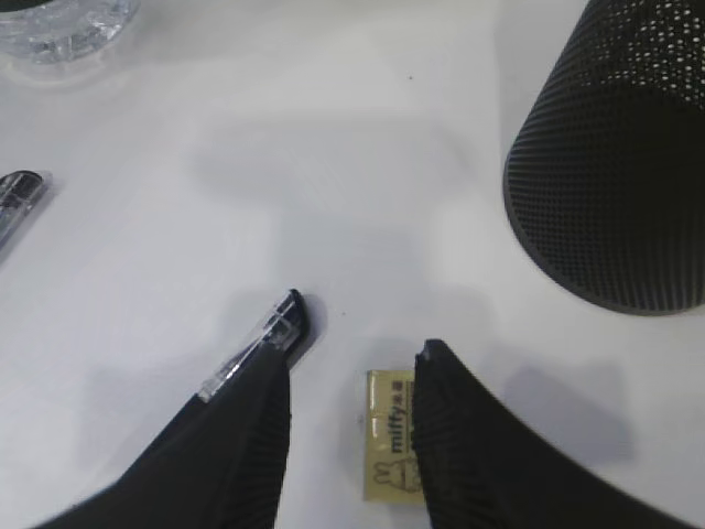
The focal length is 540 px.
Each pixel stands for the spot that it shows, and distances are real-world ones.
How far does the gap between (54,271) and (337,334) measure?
90 millimetres

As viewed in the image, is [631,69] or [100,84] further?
[100,84]

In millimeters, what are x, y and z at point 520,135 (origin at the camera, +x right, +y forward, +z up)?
(51, 168, 34)

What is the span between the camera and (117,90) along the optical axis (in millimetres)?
194

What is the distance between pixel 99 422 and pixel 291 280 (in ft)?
0.216

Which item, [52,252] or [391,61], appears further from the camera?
[391,61]

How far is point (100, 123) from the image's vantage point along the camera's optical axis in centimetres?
18.9

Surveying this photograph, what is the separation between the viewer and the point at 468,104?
0.628ft

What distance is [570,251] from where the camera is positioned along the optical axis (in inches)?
5.89

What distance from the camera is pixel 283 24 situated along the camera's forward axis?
20.6cm

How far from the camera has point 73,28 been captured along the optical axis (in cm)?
18.4

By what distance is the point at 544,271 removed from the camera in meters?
0.167

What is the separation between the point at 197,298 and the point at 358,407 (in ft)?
0.192

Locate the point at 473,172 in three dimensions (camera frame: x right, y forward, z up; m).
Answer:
(0.040, 0.181, 0.024)

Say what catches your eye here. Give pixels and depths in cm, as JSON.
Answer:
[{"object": "pen holder", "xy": [617, 165], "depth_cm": 11.6}, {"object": "eraser", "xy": [393, 435], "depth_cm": 13.9}]

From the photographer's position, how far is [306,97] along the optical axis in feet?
0.634

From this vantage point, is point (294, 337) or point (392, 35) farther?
point (392, 35)

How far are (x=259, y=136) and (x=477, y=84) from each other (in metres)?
0.080
